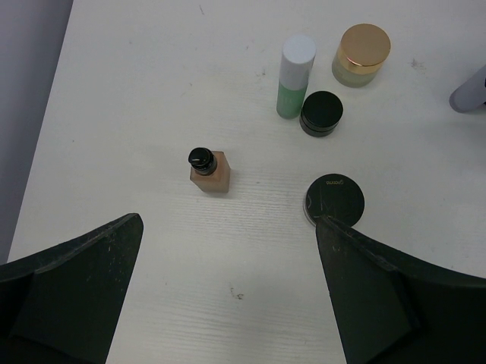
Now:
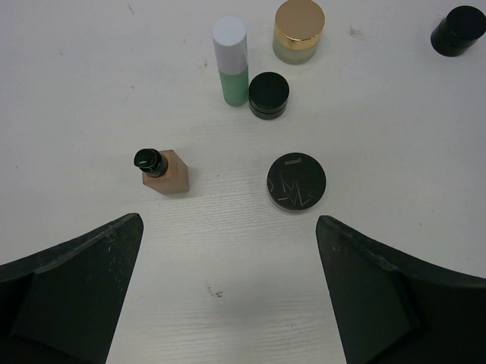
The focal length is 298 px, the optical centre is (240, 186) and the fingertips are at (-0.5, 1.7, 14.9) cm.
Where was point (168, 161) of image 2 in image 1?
[217, 162]
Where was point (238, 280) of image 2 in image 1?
[260, 286]
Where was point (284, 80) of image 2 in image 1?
[339, 102]
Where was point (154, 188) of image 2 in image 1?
[198, 184]
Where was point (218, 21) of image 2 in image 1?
[290, 38]
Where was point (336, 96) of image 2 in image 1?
[388, 125]
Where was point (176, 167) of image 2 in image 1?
[223, 169]
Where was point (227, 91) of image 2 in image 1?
[282, 103]
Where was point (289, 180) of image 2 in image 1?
[328, 199]
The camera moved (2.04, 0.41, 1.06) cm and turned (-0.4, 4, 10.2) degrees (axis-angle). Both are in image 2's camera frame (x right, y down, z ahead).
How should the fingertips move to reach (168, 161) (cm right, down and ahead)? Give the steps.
Match in image 1: (217, 162)
Lens distortion: small
With the camera's turn undone = (217, 162) rotated by (0.4, -4, -10.2) degrees = (192, 166)
Parallax in x = 192 - 168 = 24 px
Pixels from centre = 192 - 240 = -48 px
Depth = (focal length * move right - pixels from centre * move ahead) / parallax = (298 * 2.04 - (-48) * 1.06) / 24 = (607.92 - (-50.88)) / 24 = 658.8 / 24 = 27.4 cm
Right of the camera = (x - centre x) * depth / focal length = (168 - 240) * 27.4 / 298 = -6.6 cm
Down from the camera = (y - centre y) * depth / focal length = (161 - 186) * 27.4 / 298 = -2.3 cm
Offset = (right, down, depth) - fingertips = (-6.6, -2.3, 27.4) - (-0.5, 1.7, 14.9) = (-6.1, -4.0, 12.5) cm
Would the fingertips close on that exact spot? no
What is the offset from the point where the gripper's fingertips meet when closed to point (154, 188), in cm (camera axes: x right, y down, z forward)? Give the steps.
Match in image 1: (198, 184)
Lens distortion: small
With the camera's turn undone = (198, 184) rotated by (0.4, -4, -10.2) degrees = (177, 191)
Parallax in x = 177 - 154 = 23 px
Pixels from centre = 177 - 240 = -63 px
Depth = (focal length * move right - pixels from centre * move ahead) / parallax = (298 * 2.04 - (-63) * 1.06) / 23 = (607.92 - (-66.78)) / 23 = 674.7 / 23 = 29.3 cm
Right of the camera = (x - centre x) * depth / focal length = (154 - 240) * 29.3 / 298 = -8.5 cm
Down from the camera = (y - centre y) * depth / focal length = (188 - 186) * 29.3 / 298 = 0.2 cm
Offset = (right, down, depth) - fingertips = (-8.5, 0.2, 29.3) - (-0.5, 1.7, 14.9) = (-8.0, -1.5, 14.4) cm
Would the fingertips close on that exact spot? no
